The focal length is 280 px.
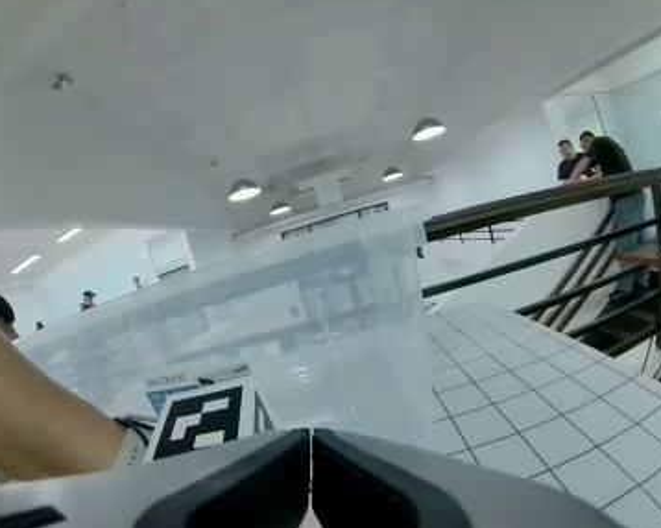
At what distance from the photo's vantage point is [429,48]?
3627mm

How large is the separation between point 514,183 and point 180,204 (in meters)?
6.117

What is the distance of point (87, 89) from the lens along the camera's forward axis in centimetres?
225.9

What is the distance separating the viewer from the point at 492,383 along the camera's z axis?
1.302ft

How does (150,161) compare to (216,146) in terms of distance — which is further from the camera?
(216,146)

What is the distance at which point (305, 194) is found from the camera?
7.257 metres

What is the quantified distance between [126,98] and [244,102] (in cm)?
171.0

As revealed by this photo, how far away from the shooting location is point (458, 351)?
1.750 feet

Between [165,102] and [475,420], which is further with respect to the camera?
[165,102]

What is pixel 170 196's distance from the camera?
14.755 feet

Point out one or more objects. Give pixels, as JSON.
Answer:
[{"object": "clear basket", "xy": [261, 331]}]

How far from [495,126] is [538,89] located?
4.660ft

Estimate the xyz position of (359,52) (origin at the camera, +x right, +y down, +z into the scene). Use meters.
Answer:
(0.430, -3.020, 3.527)

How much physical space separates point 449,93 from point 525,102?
1890mm

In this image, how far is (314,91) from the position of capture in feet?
13.686

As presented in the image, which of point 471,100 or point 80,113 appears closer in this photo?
point 80,113

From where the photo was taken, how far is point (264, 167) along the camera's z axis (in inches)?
241.59

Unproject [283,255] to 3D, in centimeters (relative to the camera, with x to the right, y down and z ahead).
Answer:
(-4.4, -0.8, 26.0)
